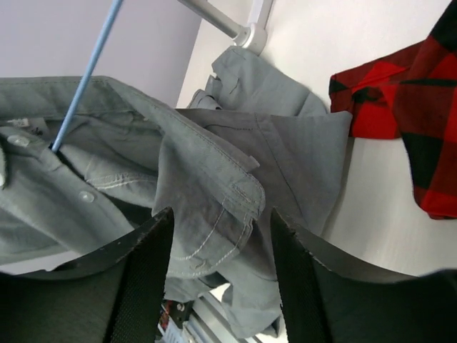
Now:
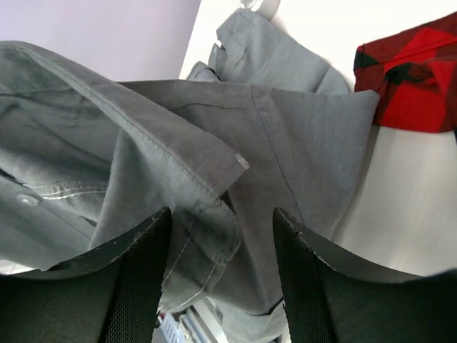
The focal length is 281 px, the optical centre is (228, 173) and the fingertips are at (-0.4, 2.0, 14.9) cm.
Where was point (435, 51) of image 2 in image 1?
[388, 78]
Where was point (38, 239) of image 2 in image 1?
[88, 231]
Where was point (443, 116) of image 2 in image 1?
[394, 126]
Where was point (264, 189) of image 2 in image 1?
[269, 186]
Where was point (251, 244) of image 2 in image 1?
[262, 227]
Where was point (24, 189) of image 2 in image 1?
[86, 186]
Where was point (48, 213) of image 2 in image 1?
[98, 210]
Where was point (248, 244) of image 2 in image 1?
[260, 226]
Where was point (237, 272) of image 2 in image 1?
[253, 245]
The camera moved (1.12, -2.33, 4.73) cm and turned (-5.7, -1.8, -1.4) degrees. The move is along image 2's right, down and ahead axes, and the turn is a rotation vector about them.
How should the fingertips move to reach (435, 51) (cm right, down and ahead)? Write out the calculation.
Same point in image 1: (388, 78)
Lens distortion: small
Corrected for the turn = (388, 78) rotated by (5.7, 1.8, 1.4) degrees = (409, 48)
Parallax in x = 409 - 435 = -26 px
Pixels from centre = 409 - 228 = 181 px
Depth = (focal length * move right - pixels from centre * move ahead) / parallax = (281 * 1.12 - 181 * 4.73) / (-26) = (314.72 - 856.13) / (-26) = -541.41 / (-26) = 20.8 cm
Right of the camera ~ 15.6 cm
Down from the camera ~ -9.2 cm
Offset = (right, down, depth) - fingertips = (15.6, -9.2, 20.8) - (-0.4, 2.0, 14.9) = (16.0, -11.2, 5.9) cm
Would the fingertips close on that exact spot? no
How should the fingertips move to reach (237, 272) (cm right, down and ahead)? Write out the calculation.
Same point in image 1: (253, 245)
Lens distortion: small
Corrected for the turn = (253, 245) rotated by (5.7, 1.8, 1.4) degrees = (260, 217)
Parallax in y = 217 - 272 = -55 px
Pixels from centre = 217 - 173 = 44 px
Depth = (focal length * move down - pixels from centre * move ahead) / parallax = (281 * (-2.33) - 44 * 4.73) / (-55) = (-654.73 - 208.12) / (-55) = -862.85 / (-55) = 15.7 cm
Right of the camera = (x - centre x) * depth / focal length = (237 - 228) * 15.7 / 281 = 0.5 cm
Down from the camera = (y - centre y) * depth / focal length = (272 - 173) * 15.7 / 281 = 5.5 cm
Offset = (right, down, depth) - fingertips = (0.5, 5.5, 15.7) - (-0.4, 2.0, 14.9) = (0.9, 3.5, 0.8) cm
Would the fingertips close on that exact spot? no
